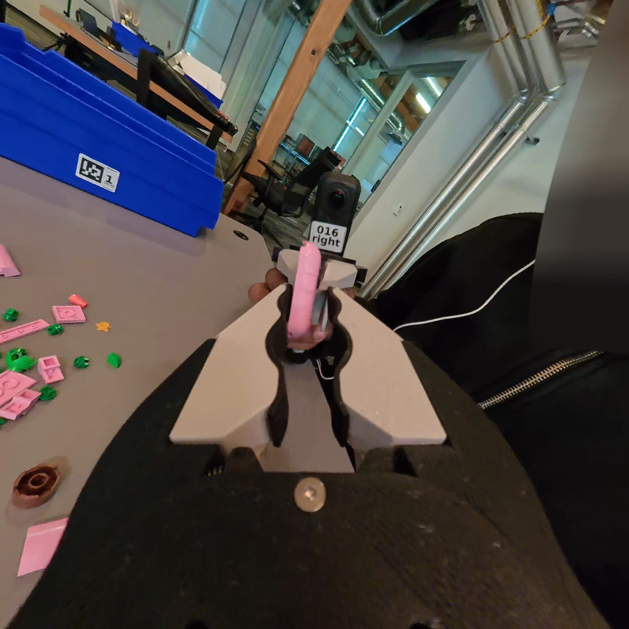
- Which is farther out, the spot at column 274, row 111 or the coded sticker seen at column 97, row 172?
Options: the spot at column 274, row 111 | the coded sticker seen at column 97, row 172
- the spot at column 274, row 111
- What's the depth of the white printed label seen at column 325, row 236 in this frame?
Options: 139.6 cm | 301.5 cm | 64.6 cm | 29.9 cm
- 29.9 cm
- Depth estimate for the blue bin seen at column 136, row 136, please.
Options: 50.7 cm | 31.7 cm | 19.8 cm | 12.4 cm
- 31.7 cm
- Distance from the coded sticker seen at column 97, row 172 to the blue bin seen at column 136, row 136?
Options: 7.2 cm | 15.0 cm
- 7.2 cm
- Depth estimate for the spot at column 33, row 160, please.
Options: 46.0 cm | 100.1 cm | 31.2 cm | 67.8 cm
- 31.2 cm
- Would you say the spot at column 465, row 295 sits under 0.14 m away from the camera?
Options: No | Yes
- No
